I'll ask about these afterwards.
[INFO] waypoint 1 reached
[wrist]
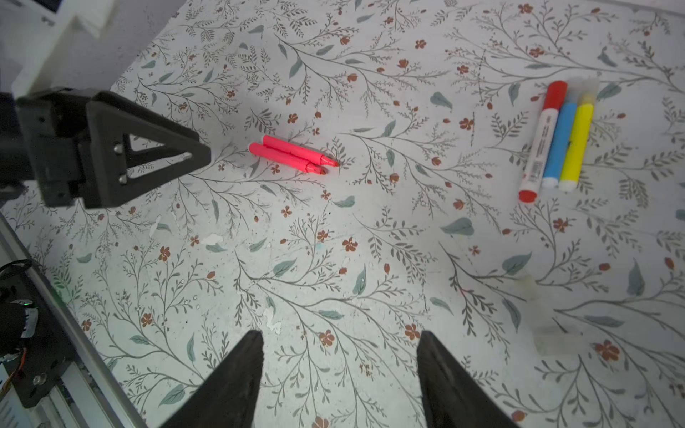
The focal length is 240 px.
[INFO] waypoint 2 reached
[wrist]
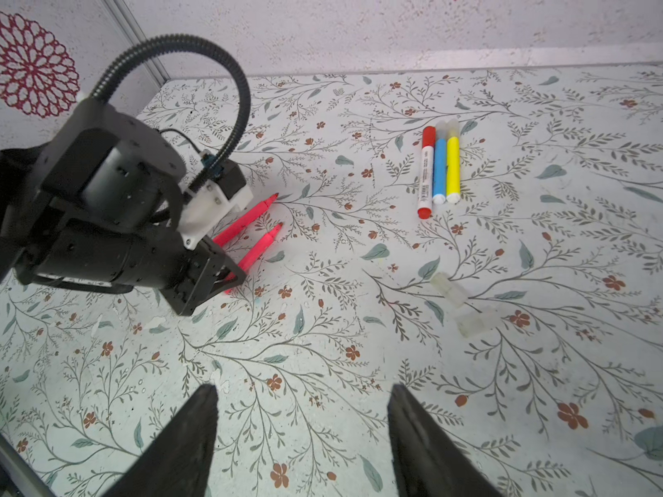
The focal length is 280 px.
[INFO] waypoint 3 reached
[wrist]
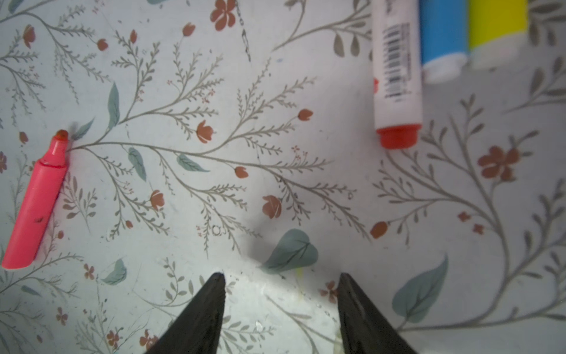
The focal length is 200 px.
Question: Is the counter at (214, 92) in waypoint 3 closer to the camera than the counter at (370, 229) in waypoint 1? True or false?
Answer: True.

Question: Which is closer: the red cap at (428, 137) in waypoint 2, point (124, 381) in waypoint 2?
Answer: Point (124, 381) in waypoint 2.

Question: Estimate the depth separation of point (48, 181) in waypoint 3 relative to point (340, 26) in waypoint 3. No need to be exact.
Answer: About 5 cm.

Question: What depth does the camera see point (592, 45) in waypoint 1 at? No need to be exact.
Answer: About 30 cm.

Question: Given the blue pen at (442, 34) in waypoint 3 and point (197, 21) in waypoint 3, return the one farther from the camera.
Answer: Point (197, 21) in waypoint 3.

